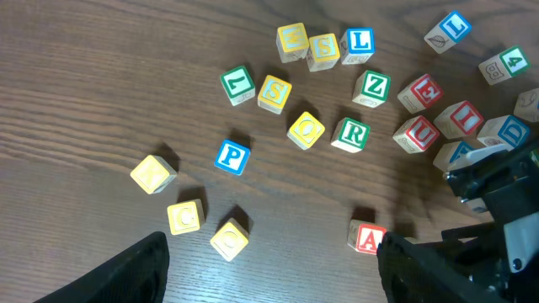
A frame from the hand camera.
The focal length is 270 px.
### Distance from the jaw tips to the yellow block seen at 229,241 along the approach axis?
0.143 metres

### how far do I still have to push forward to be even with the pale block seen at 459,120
0.219 metres

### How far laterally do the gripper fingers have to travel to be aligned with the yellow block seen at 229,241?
0.043 metres to the left

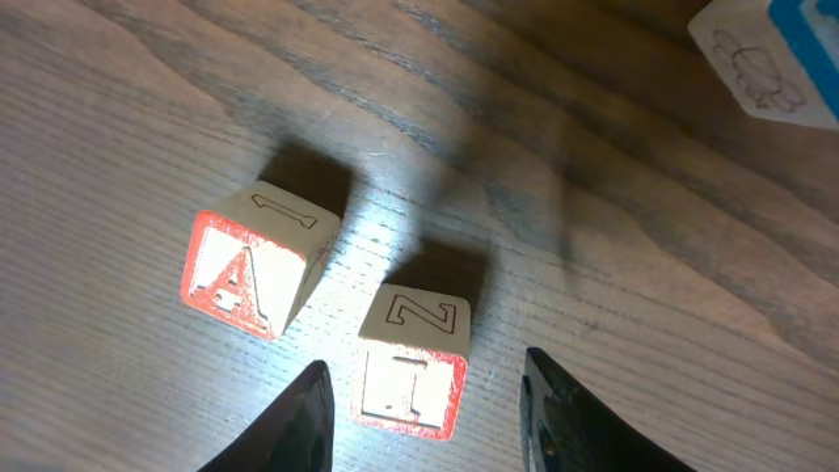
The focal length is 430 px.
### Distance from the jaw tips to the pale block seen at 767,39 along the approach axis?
0.015 metres

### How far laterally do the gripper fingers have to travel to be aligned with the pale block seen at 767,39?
0.066 metres to the right

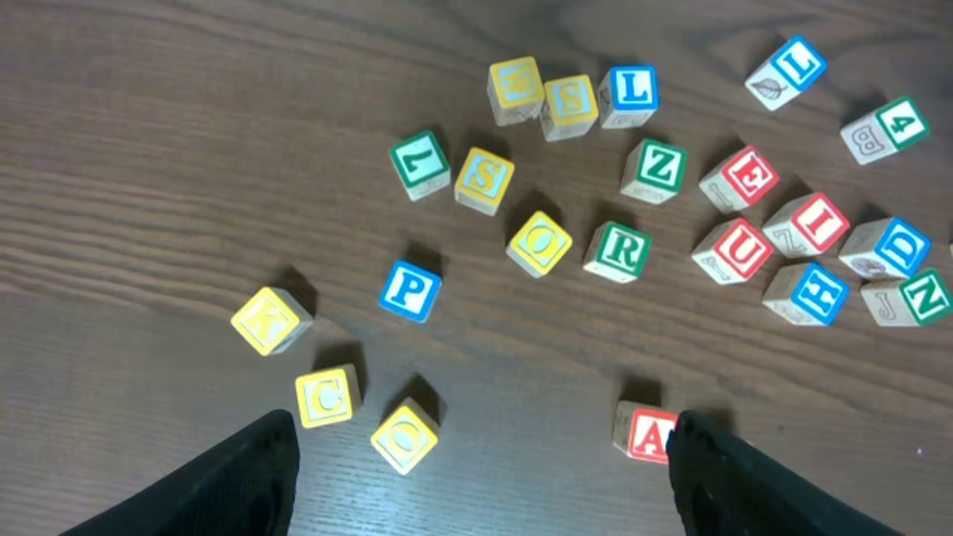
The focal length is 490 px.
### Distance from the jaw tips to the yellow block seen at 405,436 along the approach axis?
0.140 metres

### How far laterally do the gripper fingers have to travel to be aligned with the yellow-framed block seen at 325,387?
0.090 metres to the left

